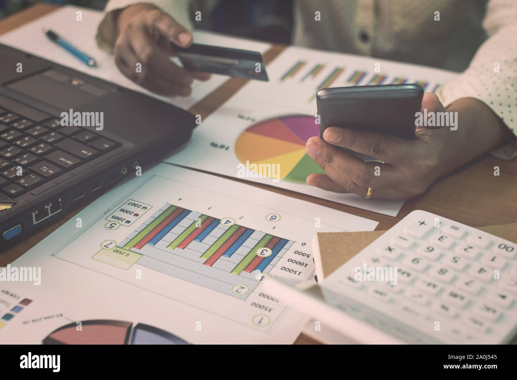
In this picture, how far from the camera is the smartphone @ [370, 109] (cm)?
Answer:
48.5 centimeters from the camera.
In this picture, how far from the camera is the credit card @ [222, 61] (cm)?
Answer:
63.4 centimeters from the camera.
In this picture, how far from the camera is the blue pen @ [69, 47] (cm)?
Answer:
75.3 centimeters from the camera.
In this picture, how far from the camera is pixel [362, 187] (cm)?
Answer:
53.8 centimeters from the camera.
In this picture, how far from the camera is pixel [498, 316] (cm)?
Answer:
41.9 centimeters from the camera.
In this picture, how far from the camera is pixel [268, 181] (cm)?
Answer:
56.3 centimeters from the camera.
